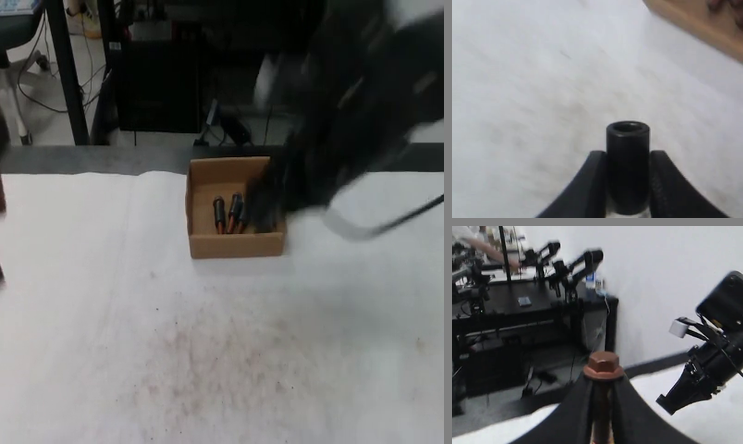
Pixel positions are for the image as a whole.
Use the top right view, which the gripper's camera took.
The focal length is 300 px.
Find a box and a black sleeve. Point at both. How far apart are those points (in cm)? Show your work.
Box: pixel (725, 41), depth ≈ 27.4 cm
Black sleeve: pixel (628, 167), depth ≈ 10.8 cm
Offset in the image plane ≈ 11.4 cm
Depth offset = 27.4 - 10.8 = 16.6 cm
Distance = sqrt(offset in the image plane^2 + depth offset^2) = sqrt(11.4^2 + 16.6^2) = 20.1 cm
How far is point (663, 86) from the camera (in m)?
0.307
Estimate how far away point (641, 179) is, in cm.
11.1
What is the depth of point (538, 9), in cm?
36.6
